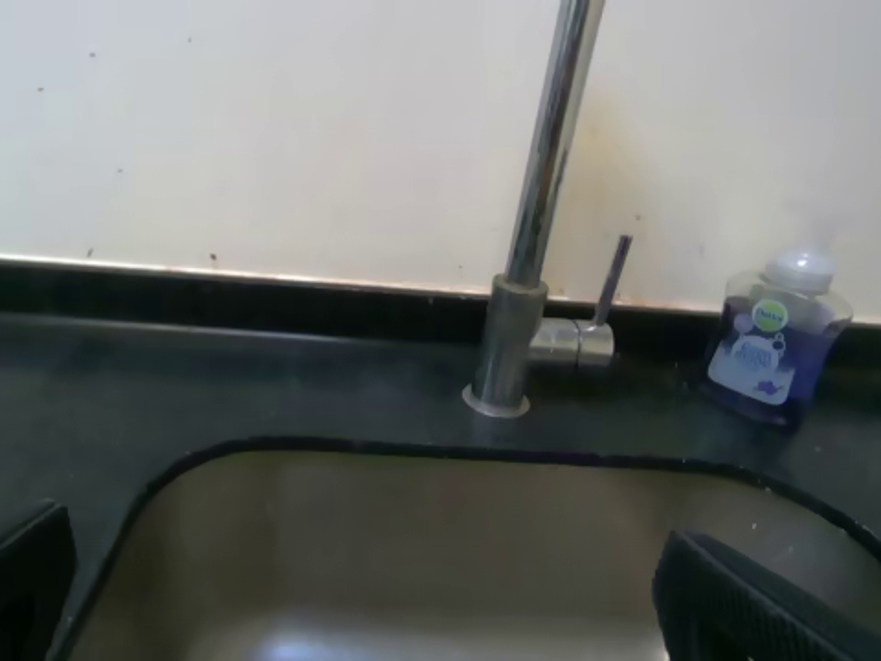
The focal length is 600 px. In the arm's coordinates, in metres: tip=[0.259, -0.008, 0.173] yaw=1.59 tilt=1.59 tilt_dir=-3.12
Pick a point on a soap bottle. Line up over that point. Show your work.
Soap bottle: pixel (775, 335)
Going straight down, the gripper lands: below the image
Gap right in the image ≈ 0.294 m
Gap up in the image ≈ 0.315 m
Image right, in the arm's axes = (cos(yaw), sin(yaw)) = (cos(1.59), sin(1.59)) = (-0.019, 1.000)
Image up, in the arm's axes = (-sin(yaw), cos(yaw)) = (-1.000, -0.019)
Move = gap right × image right + gap up × image up = 0.294 × (-0.019, 1.000) + 0.315 × (-1.000, -0.019) = (-0.321, 0.288) m
New position = tip + move = (0.259, -0.008) + (-0.321, 0.288) = (-0.062, 0.280) m
Distance to move = √((-0.321)² + 0.288²) = 0.431 m
Already lined up (within 0.02 m)? 0.431 ≥ 0.02, so no
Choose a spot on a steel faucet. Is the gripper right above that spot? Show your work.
Steel faucet: pixel (536, 221)
Going straight down, the gripper lands: below the image
Gap right in the image ≈ 0.102 m
Gap up in the image ≈ 0.291 m
Image right, in the arm's axes = (cos(yaw), sin(yaw)) = (cos(1.59), sin(1.59)) = (-0.019, 1.000)
Image up, in the arm's axes = (-sin(yaw), cos(yaw)) = (-1.000, -0.019)
Move = gap right × image right + gap up × image up = 0.102 × (-0.019, 1.000) + 0.291 × (-1.000, -0.019) = (-0.293, 0.096) m
New position = tip + move = (0.259, -0.008) + (-0.293, 0.096) = (-0.034, 0.088) m
Distance to move = √((-0.293)² + 0.096²) = 0.308 m
Lined up (within 0.02 m)? 0.308 ≥ 0.02, so no
